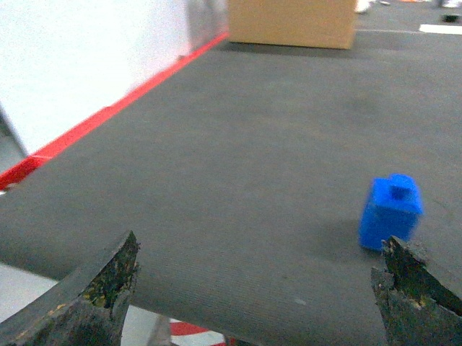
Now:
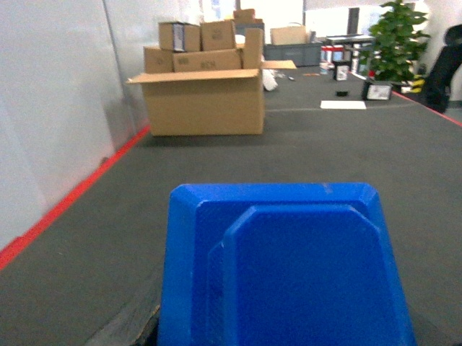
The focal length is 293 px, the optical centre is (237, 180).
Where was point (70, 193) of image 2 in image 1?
[150, 80]
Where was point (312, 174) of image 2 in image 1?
[408, 87]
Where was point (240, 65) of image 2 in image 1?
out of view
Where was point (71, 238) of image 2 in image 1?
[154, 112]
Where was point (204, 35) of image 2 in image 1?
out of view
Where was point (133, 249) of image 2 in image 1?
[214, 127]
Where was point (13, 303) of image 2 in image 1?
[107, 151]
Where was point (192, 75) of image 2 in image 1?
out of view
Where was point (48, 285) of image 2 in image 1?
[136, 143]
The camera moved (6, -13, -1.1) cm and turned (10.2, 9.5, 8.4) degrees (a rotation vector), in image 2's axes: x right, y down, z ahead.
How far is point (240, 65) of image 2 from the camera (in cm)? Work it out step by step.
Same point in image 1: out of view, so can't triangulate
Estimated depth ≈ 107.2 cm
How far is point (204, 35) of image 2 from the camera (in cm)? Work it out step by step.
Same point in image 1: out of view, so can't triangulate
Estimated depth ≈ 106.3 cm
